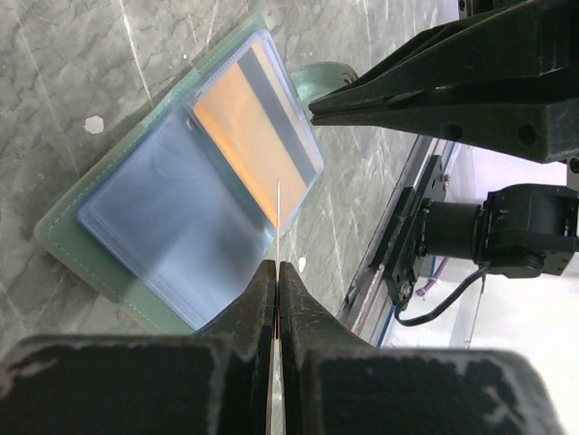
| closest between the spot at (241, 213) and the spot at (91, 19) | spot at (91, 19) |
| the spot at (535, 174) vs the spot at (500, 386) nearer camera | spot at (500, 386) |
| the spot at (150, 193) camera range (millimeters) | 151 |
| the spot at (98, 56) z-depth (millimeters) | 139 |
